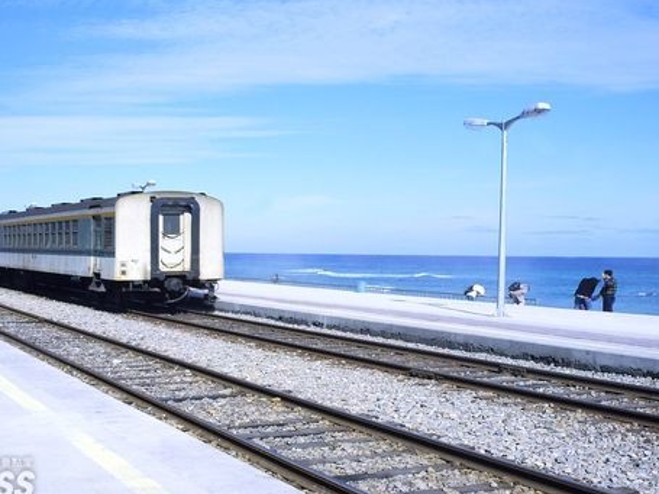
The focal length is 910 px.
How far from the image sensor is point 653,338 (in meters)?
16.8

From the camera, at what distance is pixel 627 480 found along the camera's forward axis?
7225mm

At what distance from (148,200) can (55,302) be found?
687 centimetres

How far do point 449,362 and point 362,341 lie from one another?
116 inches

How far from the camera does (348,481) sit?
22.4 feet

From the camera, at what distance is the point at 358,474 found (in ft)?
22.8

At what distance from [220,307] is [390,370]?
13198 millimetres

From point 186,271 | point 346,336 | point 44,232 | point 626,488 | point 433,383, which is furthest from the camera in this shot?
point 44,232

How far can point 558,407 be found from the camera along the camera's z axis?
10.5 metres

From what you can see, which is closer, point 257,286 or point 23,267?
point 23,267

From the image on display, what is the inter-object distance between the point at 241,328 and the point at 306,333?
2.12 metres

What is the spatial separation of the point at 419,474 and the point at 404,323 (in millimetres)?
11660

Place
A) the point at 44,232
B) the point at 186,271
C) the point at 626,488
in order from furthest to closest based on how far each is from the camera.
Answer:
the point at 44,232 > the point at 186,271 > the point at 626,488

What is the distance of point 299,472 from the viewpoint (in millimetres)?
6765

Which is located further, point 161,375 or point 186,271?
point 186,271

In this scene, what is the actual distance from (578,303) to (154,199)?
1284cm

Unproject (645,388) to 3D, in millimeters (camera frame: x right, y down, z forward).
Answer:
(3953, 1778, 11632)

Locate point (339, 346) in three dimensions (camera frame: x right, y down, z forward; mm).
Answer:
(181, 1807, 16566)

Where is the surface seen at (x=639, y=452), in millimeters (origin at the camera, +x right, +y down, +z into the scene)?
(2738, 1818, 8210)

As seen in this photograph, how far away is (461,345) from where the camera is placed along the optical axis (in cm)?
1676

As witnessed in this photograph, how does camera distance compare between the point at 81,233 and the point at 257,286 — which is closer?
the point at 81,233

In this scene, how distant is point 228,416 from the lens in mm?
9514

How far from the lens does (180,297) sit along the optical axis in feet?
78.4
